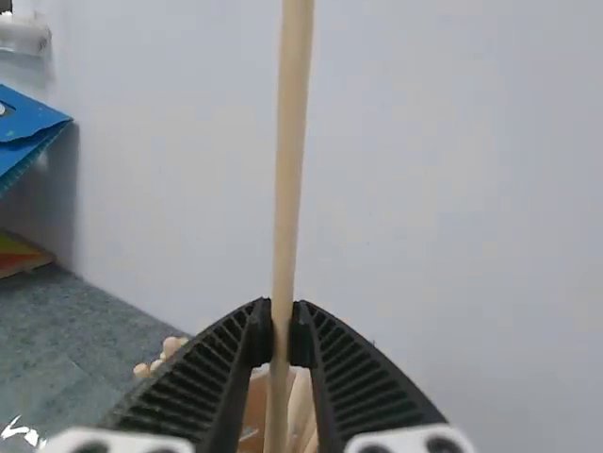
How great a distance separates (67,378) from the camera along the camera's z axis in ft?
1.223

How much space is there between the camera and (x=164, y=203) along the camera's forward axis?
447mm

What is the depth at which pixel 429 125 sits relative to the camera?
1.034ft

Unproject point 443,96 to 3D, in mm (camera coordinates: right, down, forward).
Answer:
(95, -93, 306)

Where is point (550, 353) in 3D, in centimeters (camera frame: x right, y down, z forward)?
(18.0, 9.4, 31.9)

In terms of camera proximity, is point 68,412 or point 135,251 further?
point 135,251

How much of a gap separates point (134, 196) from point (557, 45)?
405 mm

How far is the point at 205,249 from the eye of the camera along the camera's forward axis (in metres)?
0.439

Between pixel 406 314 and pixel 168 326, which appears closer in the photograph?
pixel 406 314

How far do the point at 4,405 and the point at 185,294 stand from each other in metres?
0.182

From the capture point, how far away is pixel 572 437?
328 millimetres

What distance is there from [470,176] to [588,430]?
0.214 metres

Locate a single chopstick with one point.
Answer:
(290, 170)

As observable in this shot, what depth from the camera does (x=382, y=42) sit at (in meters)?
0.314

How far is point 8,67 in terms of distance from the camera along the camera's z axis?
490mm

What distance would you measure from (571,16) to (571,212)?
125 millimetres

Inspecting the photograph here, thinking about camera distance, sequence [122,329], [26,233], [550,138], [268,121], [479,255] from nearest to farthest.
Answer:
[550,138]
[479,255]
[268,121]
[122,329]
[26,233]

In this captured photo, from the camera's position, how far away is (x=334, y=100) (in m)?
0.341
